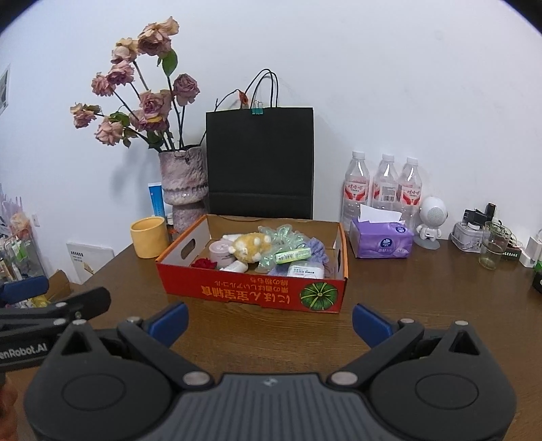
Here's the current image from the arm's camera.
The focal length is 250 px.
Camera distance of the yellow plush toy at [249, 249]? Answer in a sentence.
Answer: From the lens, the yellow plush toy at [249, 249] is about 18.6 in away.
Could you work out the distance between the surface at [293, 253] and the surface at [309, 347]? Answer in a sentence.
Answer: The segment joining the surface at [293, 253] and the surface at [309, 347] has a length of 6.7 in.
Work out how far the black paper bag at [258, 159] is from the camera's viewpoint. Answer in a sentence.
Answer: Measured from the camera, the black paper bag at [258, 159] is 21.5 in away.
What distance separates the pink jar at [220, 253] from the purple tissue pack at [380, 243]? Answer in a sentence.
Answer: Taking depth into account, the pink jar at [220, 253] and the purple tissue pack at [380, 243] are 13.6 in apart.
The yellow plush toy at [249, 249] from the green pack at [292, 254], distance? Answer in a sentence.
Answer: From the yellow plush toy at [249, 249] to the green pack at [292, 254] it is 3.3 in.
